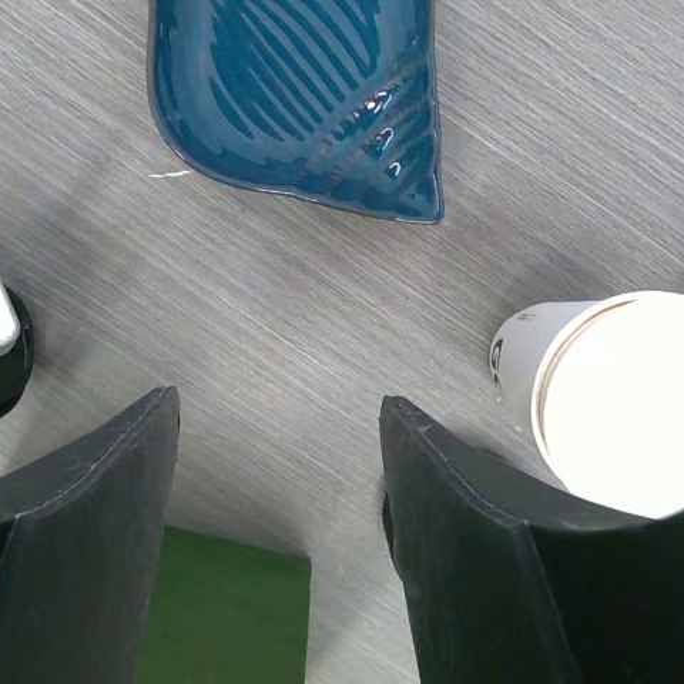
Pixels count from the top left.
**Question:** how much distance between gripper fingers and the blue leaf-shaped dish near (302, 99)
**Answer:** Roughly 213 mm.

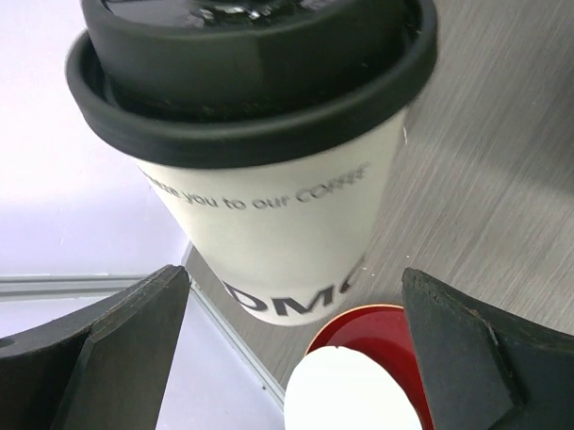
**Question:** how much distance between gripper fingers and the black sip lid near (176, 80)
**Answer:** Roughly 94 mm.

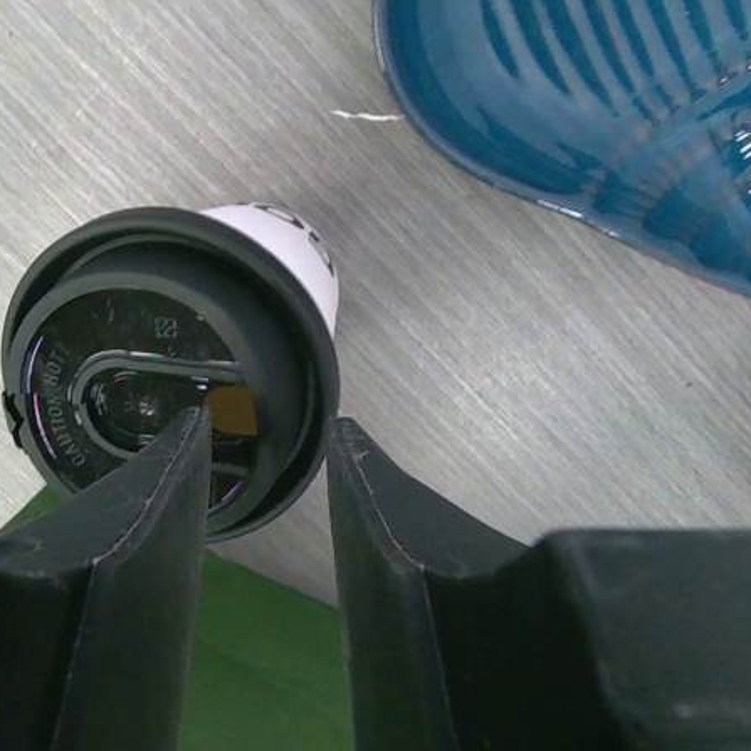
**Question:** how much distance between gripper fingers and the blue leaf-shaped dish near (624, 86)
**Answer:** Roughly 154 mm.

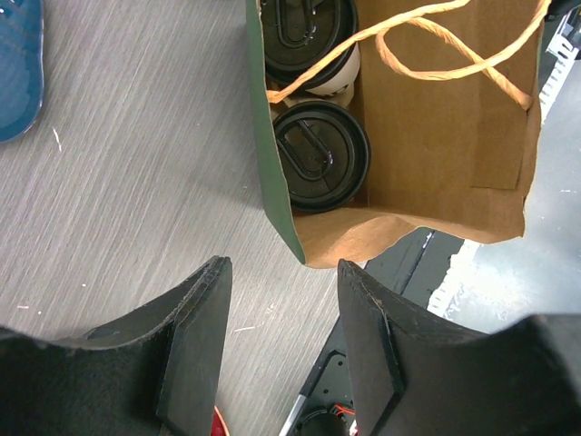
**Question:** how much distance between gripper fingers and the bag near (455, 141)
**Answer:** Roughly 154 mm.

